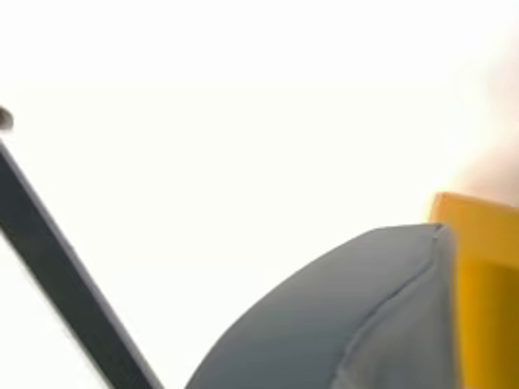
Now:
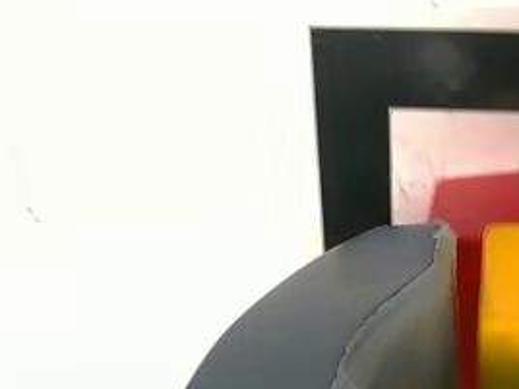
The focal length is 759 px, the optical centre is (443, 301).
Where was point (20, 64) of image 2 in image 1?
[346, 139]
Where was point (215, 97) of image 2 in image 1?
[506, 108]
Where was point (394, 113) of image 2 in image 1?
out of view
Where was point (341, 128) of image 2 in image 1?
out of view
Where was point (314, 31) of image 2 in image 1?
out of view
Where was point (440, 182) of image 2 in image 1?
out of view
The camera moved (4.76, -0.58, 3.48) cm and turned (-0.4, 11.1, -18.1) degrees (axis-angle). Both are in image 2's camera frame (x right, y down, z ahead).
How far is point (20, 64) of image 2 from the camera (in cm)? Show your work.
Match in image 1: (346, 139)
Lens distortion: too large to triangulate
Estimated depth ≈ 18.1 cm
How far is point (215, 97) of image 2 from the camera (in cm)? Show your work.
Match in image 1: (506, 108)
Lens distortion: small
With the camera's turn undone = (506, 108) rotated by (0.4, -11.1, 18.1) degrees = (419, 109)
Parallax in x = 419 - 215 = 204 px
Pixels from centre = 419 - 443 = -24 px
Depth = (focal length * move right - pixels from centre * move ahead) / parallax = (759 * 4.76 - (-24) * 3.48) / 204 = (3612.84 - (-83.52)) / 204 = 3696.36 / 204 = 18.1 cm
